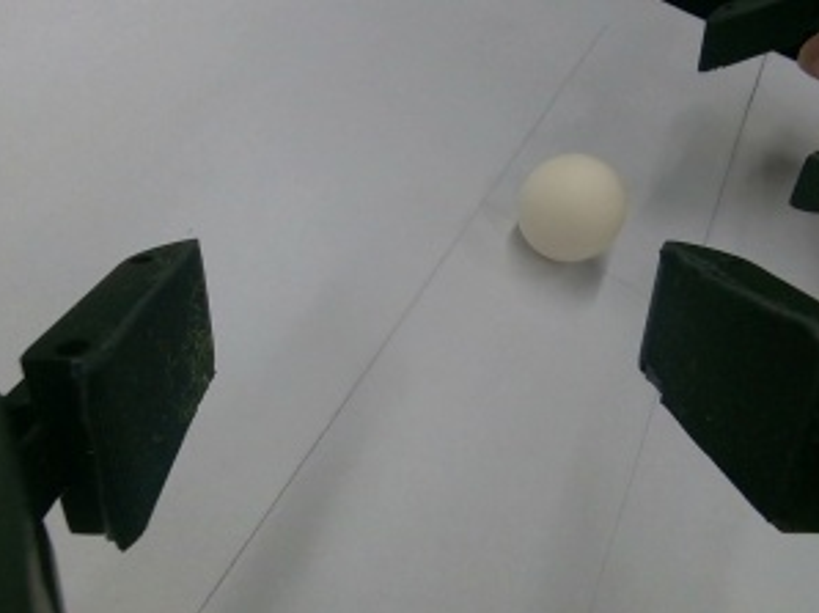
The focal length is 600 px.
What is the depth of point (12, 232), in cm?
19.6
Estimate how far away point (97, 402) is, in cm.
7.2
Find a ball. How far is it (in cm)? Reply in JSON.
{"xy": [575, 207], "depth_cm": 21.1}
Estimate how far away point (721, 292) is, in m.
0.089
